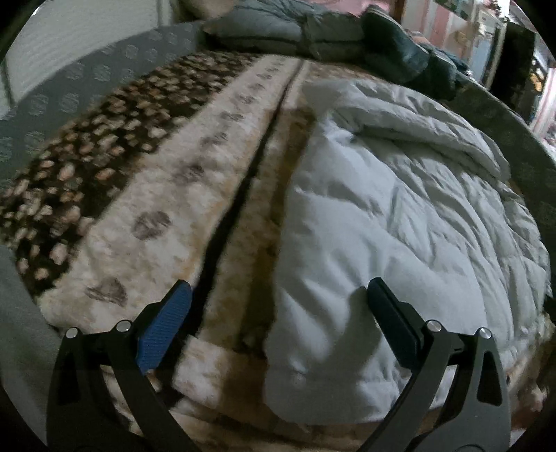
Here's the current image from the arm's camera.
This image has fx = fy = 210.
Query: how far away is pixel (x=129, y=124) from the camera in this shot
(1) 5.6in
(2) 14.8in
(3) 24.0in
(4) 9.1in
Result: 2
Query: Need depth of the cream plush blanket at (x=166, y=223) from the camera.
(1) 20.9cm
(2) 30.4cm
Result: 1
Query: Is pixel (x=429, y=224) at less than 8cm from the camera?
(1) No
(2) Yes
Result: 1
